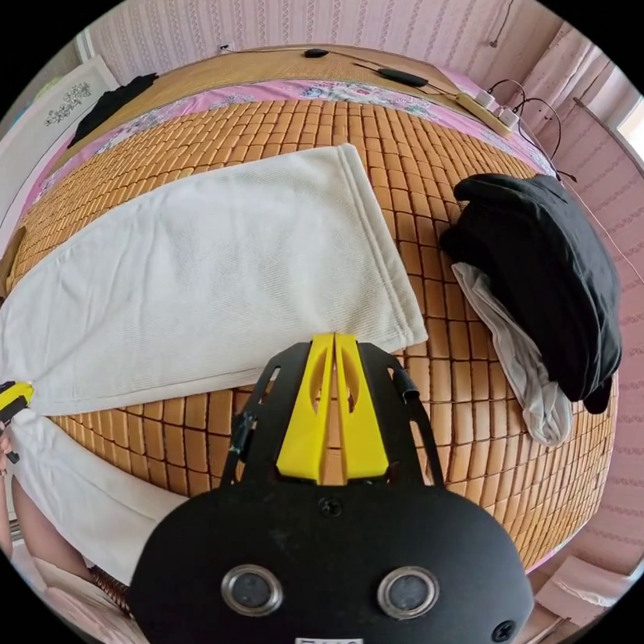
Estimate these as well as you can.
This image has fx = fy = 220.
depth reading for the point at x=188, y=403 (centimeters) ... 17.9
Distance (the point at x=378, y=155, the point at x=427, y=322) (centimeters) ... 26.3
depth of the point at x=427, y=322 (centimeters) ... 20.8
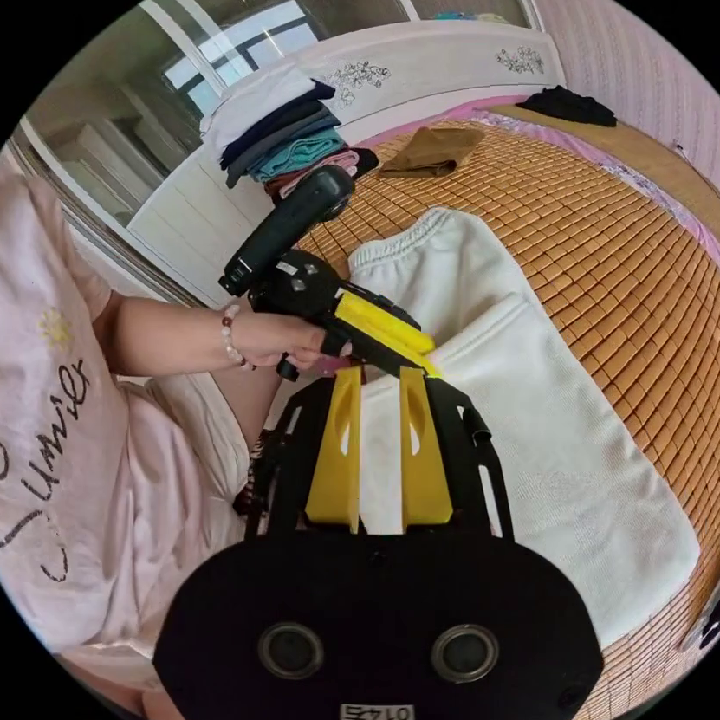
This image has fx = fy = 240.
depth reading for the point at x=537, y=217 (centimeters) ... 37.1
Distance (the point at x=200, y=383, the point at x=457, y=466) (centimeters) ... 40.8
depth of the point at x=200, y=383 (centimeters) ... 35.4
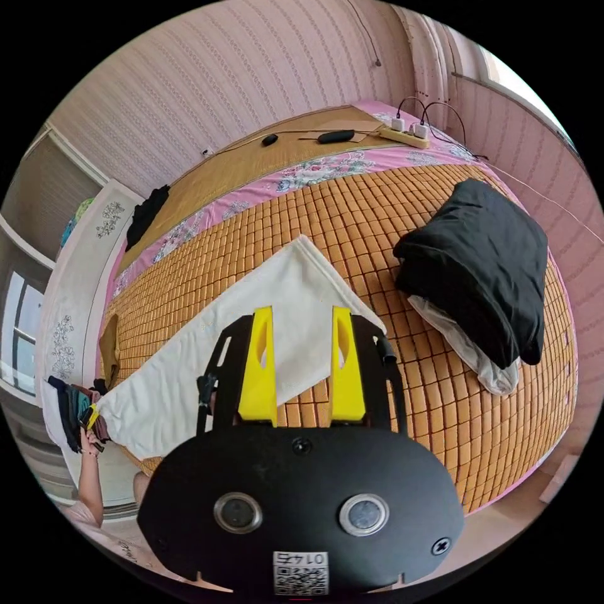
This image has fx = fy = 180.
depth reading for the point at x=326, y=185 (centimeters) ... 44.3
Distance (the point at x=326, y=185, the point at x=379, y=164) (centimeters) ... 20.9
depth of the point at x=379, y=164 (centimeters) ... 43.0
